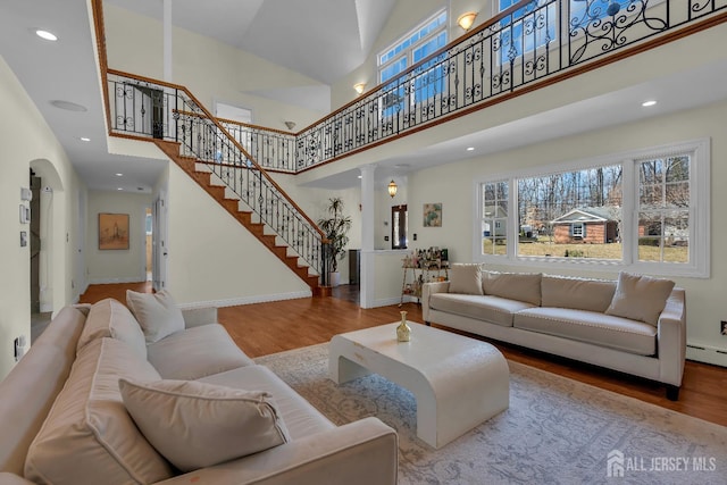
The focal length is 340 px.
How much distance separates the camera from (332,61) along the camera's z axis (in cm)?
816

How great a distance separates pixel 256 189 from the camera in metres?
7.23

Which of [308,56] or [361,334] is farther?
[308,56]

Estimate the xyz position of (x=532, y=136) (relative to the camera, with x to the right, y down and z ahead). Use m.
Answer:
(2.13, -1.33, 4.25)

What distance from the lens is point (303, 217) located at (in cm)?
723

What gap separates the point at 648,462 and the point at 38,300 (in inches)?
302

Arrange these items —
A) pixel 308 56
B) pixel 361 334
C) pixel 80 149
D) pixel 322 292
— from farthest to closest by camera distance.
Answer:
pixel 308 56 → pixel 322 292 → pixel 80 149 → pixel 361 334

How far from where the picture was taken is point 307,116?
9.85 meters

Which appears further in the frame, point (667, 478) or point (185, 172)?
point (185, 172)

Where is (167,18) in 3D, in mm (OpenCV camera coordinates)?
(-3620, -4134, 6227)

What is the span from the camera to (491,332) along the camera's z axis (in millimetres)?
3816

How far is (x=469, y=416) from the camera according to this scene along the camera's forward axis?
216 cm

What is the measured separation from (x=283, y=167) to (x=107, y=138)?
425 cm

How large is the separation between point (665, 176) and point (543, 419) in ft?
10.3

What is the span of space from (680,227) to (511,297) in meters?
1.83

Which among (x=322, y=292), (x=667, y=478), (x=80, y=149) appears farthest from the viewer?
(x=322, y=292)

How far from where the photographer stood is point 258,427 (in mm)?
975

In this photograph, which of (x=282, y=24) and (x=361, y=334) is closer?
(x=361, y=334)

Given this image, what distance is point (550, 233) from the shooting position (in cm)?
468

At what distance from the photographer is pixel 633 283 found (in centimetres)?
323

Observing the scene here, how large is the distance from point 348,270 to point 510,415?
6619mm

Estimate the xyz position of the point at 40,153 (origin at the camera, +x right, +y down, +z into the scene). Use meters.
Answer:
(-3.31, -0.91, 3.46)

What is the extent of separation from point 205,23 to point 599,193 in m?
8.51
